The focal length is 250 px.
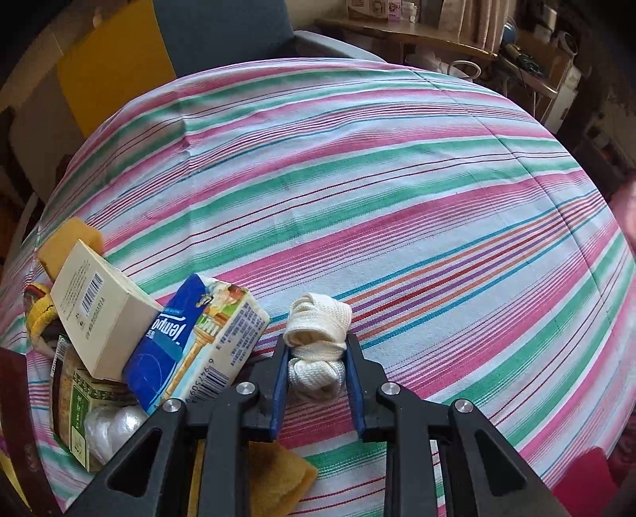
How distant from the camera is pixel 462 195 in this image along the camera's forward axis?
0.515 ft

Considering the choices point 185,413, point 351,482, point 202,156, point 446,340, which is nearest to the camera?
point 185,413

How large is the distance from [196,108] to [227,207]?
0.561 ft

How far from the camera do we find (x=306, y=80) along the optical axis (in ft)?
0.763

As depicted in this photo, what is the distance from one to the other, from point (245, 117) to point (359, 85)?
0.147 m

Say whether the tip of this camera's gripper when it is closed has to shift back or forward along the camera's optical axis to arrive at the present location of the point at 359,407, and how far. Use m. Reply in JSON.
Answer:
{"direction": "back", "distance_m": 0.056}

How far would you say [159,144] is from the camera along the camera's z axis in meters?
0.204

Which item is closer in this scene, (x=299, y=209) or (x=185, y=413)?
(x=185, y=413)

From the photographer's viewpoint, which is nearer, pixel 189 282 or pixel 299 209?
pixel 189 282

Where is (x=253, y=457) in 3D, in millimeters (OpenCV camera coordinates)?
(-25, 71, 75)

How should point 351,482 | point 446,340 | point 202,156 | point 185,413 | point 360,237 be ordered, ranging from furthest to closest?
point 202,156, point 360,237, point 446,340, point 351,482, point 185,413

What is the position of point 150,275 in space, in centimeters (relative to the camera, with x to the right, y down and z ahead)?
(-12.3, -0.2, 15.1)

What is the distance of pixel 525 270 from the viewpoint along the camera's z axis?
129 mm

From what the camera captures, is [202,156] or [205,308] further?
[202,156]

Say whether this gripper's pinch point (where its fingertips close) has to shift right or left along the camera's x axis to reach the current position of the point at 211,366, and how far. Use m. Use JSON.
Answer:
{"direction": "left", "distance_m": 0.045}

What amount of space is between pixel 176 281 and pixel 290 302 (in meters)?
0.082

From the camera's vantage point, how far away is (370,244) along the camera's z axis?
145mm

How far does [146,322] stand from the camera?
0.343ft

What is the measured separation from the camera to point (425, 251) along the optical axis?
141 mm

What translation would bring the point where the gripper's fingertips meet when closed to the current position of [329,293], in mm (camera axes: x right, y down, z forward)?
(6, -28, 6)

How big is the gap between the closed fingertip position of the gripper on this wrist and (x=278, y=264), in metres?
0.053

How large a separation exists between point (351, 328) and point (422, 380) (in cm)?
4.8

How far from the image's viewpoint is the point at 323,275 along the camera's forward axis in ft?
0.460

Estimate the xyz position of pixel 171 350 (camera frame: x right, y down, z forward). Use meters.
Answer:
(-0.064, 0.032, 0.090)

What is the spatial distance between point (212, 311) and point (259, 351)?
39 mm

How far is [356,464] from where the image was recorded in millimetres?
96

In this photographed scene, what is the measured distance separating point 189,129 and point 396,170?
0.220 m
